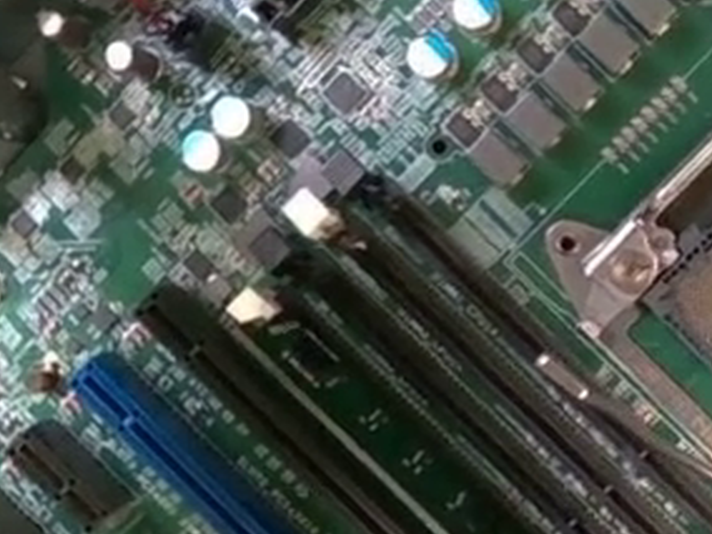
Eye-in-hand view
What's the depth to the point at x=472, y=156 (centimetres)? Roughly is fine. Return JSON.
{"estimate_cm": 19}
Let me know the depth of the green motherboard at x=472, y=56. In centimetres, please. Roughly is fine. Return JSON.
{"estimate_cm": 20}
How far is the point at x=633, y=339 from the green motherboard at x=472, y=56 (centimetres)? Roughly is fine. Return JSON.
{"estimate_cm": 7}
Determine whether the point at x=477, y=151 is positioned at a distance of less than 10 centimetres from the camera. Return JSON.
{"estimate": false}
